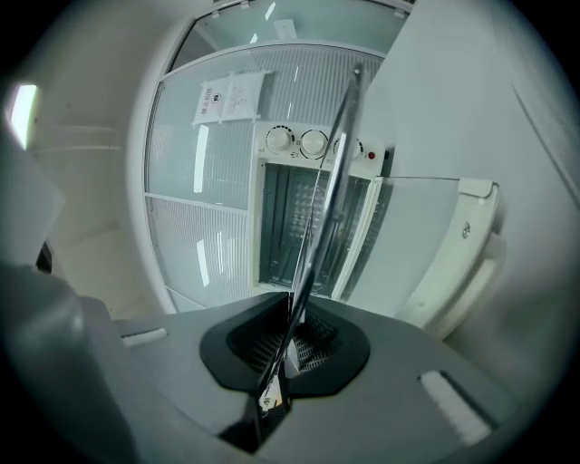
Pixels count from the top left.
From the camera's viewpoint, the farther of point [173, 253] and the rack seen at [302, 213] is point [173, 253].
From the look of it, point [319, 293] is 14.1 inches from the camera.
Measured point to point, the rack seen at [302, 213] and point [173, 253] are 50.7 inches apart.
Point [261, 156] sits 9.3 inches from the camera.
Comparing point [198, 198] with point [229, 291], the object at greater depth is point [229, 291].
Seen from the camera, point [243, 227] lies at a depth of 31.8 inches.
